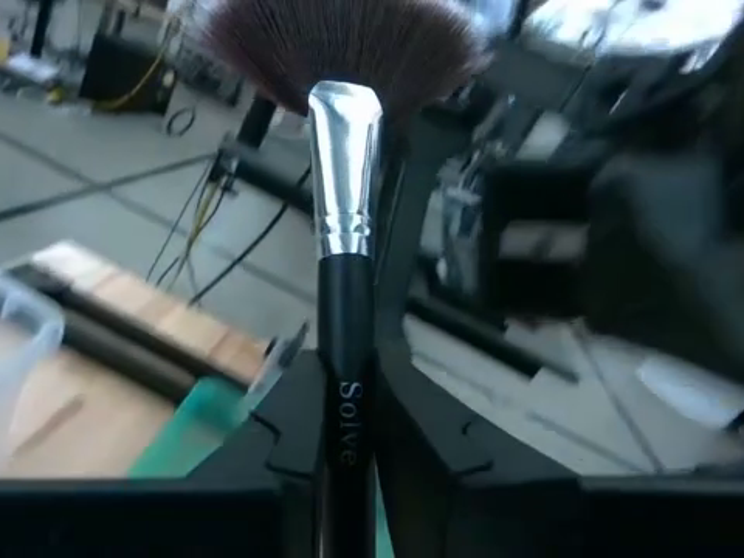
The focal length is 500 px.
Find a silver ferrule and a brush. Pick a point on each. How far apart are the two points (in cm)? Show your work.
Silver ferrule: at (344, 103), depth ≈ 10.0 cm
Brush: at (354, 61), depth ≈ 10.3 cm
Offset in the image plane ≈ 1.0 cm
Depth offset = 10.3 - 10.0 = 0.3 cm
Straight-line distance = √(offset in the image plane² + depth offset²) = √(1.0² + 0.3²) = 1.0 cm
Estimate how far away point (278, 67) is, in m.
0.103
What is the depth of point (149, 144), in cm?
402.3
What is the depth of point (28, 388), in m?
0.456
